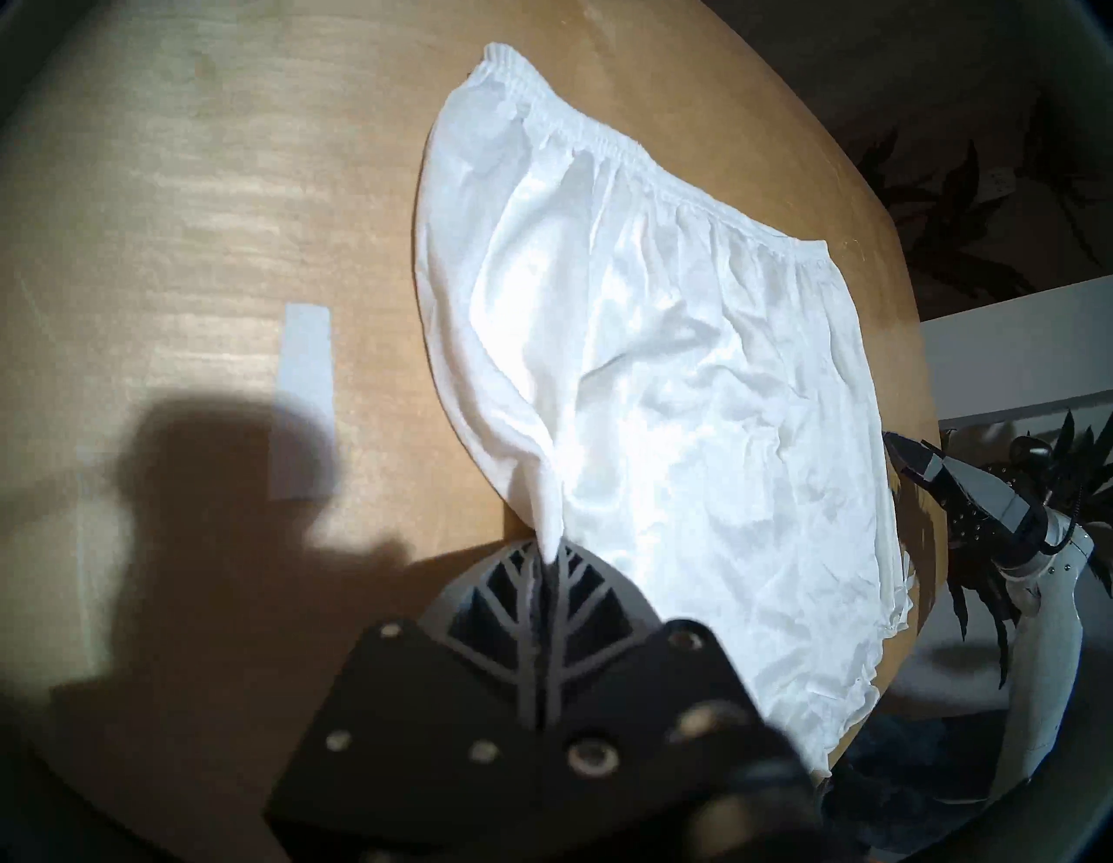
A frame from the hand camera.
Figure out whether the white tape strip near (303, 429) or the elastic waistband near (504, 64) is nearer the camera.

the white tape strip

Hey, how wide's the white tape strip near (303, 429)? (in meters)

0.012 m

